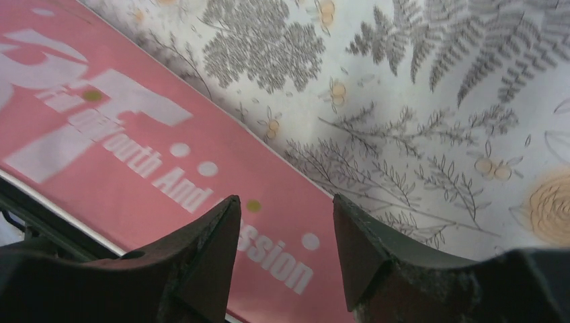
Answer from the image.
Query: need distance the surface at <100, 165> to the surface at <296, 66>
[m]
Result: 0.152 m
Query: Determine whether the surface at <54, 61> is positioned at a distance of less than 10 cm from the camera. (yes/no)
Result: no
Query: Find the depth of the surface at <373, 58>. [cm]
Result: 19.9 cm
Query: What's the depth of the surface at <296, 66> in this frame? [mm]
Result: 227 mm
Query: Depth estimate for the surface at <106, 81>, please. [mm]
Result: 219 mm
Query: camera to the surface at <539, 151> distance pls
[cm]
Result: 16.1 cm
